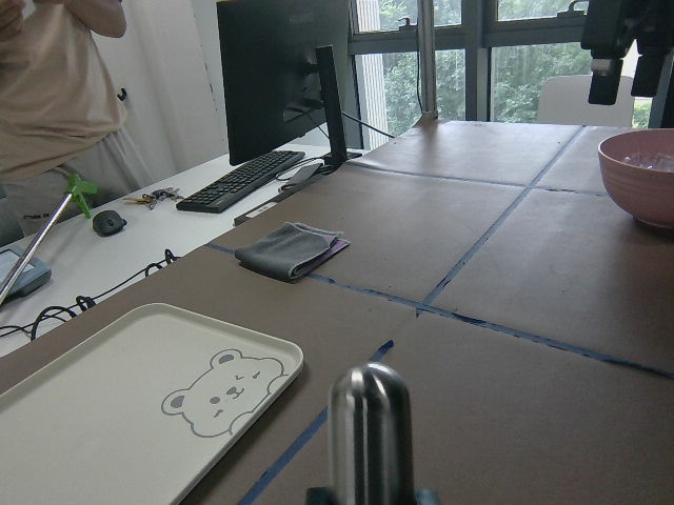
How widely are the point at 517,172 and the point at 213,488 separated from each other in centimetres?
77.6

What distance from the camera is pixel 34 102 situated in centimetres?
125.9

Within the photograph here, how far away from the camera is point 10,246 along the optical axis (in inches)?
45.93

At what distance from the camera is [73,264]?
1063mm

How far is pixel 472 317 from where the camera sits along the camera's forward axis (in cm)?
54.5

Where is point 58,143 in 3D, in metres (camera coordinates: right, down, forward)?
(-0.756, -0.303, 1.324)

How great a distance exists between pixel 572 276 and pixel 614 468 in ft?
0.913

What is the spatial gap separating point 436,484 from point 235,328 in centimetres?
28.9

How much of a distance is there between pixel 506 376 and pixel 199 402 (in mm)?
294

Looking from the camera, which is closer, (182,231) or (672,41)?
(672,41)

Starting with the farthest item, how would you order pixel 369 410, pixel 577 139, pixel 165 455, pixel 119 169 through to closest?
pixel 119 169
pixel 577 139
pixel 165 455
pixel 369 410

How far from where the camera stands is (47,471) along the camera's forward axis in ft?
1.384

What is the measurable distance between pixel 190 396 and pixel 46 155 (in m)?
1.119

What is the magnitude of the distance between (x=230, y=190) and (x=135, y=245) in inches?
11.88

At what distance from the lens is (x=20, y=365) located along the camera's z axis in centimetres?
57.0

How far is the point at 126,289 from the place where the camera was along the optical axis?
70.4 centimetres

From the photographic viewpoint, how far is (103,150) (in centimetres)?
143.8

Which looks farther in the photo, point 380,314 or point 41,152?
point 41,152

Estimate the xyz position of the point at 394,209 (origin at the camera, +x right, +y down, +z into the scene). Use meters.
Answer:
(0.097, -0.078, 0.837)

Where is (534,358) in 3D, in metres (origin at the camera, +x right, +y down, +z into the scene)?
(0.191, 0.100, 0.475)

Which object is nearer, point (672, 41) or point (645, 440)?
point (645, 440)

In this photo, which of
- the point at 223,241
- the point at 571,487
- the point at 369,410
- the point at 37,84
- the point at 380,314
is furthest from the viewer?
the point at 37,84

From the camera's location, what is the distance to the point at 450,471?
14.80 inches
